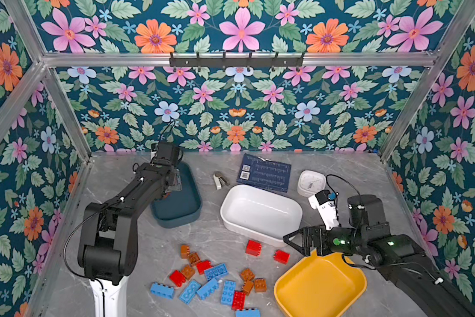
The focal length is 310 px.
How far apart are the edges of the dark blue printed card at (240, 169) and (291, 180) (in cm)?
19.0
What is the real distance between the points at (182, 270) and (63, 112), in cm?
67.2
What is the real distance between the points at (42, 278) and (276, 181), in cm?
82.2
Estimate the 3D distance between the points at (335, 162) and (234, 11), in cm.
66.1
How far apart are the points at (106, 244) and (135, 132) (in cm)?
69.2
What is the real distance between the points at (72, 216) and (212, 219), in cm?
47.8
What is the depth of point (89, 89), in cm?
103.9
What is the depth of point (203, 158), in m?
1.211
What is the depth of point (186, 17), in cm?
86.0
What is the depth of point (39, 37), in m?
0.907
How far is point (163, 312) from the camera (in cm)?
85.4
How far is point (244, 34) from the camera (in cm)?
90.1
